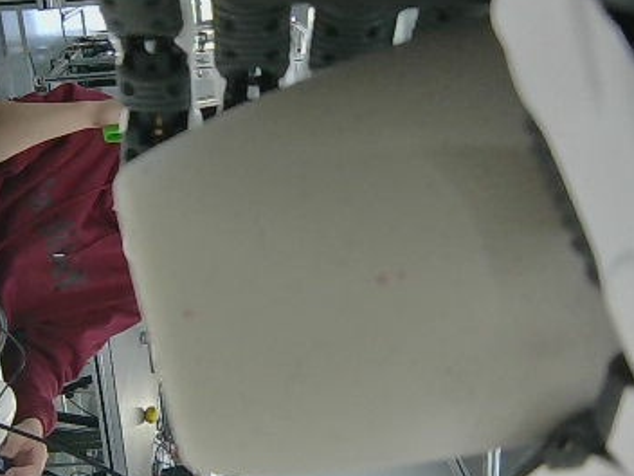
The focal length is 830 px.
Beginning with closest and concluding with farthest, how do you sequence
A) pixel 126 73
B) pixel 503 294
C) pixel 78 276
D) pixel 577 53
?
pixel 577 53 < pixel 503 294 < pixel 126 73 < pixel 78 276

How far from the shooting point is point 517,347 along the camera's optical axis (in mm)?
110

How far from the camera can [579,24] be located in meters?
0.077

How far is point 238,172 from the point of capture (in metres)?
0.115

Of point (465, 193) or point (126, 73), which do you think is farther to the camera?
point (126, 73)

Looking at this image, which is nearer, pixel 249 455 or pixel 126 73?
pixel 249 455

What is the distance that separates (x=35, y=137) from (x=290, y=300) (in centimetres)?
131.7

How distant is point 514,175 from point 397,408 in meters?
0.035

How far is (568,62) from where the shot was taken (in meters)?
0.080

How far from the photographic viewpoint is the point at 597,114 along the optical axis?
80 mm

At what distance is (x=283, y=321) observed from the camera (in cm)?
11.3

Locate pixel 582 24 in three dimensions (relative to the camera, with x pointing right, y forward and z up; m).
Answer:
(0.024, 0.077, 0.019)

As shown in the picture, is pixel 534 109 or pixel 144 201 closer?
pixel 534 109

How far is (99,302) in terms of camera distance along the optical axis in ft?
5.152

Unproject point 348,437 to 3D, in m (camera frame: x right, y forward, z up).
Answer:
(0.004, 0.117, -0.028)

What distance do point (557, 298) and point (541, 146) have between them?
19 millimetres

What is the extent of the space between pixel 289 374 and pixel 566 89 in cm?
5.4

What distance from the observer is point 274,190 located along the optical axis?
0.371 ft

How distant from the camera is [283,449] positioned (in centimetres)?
11.9

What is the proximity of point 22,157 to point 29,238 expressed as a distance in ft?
0.485

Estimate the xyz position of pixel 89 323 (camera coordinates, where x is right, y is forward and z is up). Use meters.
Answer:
(-0.435, 1.566, -0.164)

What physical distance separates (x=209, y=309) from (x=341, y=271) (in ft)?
0.064

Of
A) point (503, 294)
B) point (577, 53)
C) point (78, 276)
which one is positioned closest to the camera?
point (577, 53)
